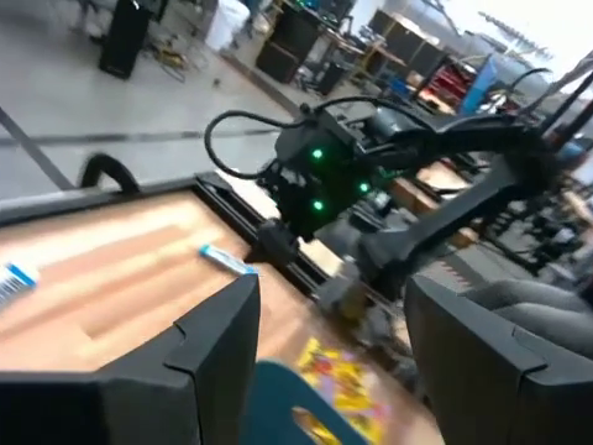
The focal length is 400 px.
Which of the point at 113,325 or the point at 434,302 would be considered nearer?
the point at 434,302

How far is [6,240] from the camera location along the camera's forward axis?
469mm

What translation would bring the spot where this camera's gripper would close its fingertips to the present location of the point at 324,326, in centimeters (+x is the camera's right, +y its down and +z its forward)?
(3.4, 15.0, 54.1)

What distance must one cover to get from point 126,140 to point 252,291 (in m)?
2.71

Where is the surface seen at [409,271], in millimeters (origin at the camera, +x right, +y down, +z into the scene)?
(172, 74, 607)

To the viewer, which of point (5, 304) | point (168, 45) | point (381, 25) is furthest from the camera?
point (381, 25)

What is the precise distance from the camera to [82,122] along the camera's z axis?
241.9 centimetres

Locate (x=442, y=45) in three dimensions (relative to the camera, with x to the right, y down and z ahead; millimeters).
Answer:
(1765, -2135, 4789)

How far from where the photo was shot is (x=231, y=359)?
76 mm

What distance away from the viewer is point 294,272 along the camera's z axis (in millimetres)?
706

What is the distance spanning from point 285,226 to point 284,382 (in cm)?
18.8

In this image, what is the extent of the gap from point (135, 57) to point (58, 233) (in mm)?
3098

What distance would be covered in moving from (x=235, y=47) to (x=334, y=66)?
1.37 metres

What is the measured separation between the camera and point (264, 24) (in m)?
5.43

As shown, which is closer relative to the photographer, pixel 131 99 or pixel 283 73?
pixel 131 99

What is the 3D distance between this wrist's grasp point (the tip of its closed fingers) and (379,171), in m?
0.37

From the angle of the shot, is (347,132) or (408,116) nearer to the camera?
(347,132)

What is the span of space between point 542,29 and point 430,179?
390.1 cm

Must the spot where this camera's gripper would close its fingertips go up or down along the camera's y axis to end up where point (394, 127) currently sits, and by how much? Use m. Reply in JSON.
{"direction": "up", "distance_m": 0.126}

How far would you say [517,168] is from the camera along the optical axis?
1.836 ft

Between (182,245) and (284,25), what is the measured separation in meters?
5.33

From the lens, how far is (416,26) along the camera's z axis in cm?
483.9

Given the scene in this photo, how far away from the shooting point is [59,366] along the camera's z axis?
15.41 inches

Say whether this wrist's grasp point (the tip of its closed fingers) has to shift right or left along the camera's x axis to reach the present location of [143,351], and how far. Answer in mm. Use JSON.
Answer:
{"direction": "left", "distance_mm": 36}

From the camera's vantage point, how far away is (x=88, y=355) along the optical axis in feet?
1.36

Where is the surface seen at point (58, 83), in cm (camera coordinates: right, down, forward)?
(-157.5, -92.0, 264.9)

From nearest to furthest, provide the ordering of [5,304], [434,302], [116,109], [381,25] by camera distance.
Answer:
1. [434,302]
2. [5,304]
3. [116,109]
4. [381,25]
